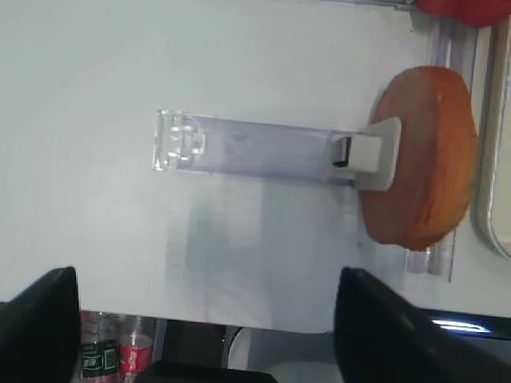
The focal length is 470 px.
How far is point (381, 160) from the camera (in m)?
0.25
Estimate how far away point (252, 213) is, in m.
0.29
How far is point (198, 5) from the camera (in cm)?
29.4
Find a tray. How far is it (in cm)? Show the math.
Pixel: (493, 208)
Opposite edges: (492, 39), (492, 248)
Size in the image = 248 - 39 = 209 px
Actual size ≈ 12.8 cm
Distance = focal length · actual size / size in the image = 470 · 12.8 / 209 = 28.8 cm
